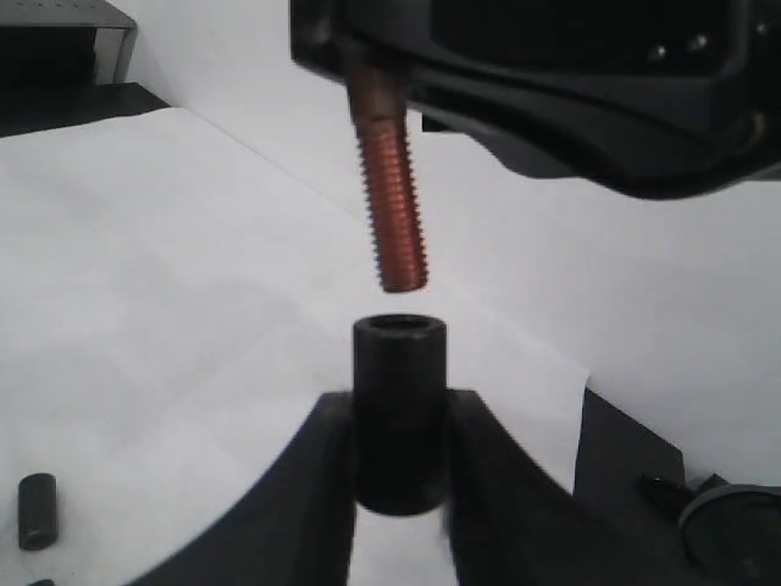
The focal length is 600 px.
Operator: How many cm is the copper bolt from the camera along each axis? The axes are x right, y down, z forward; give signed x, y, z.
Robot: (-0.2, -2.9, 10.7)
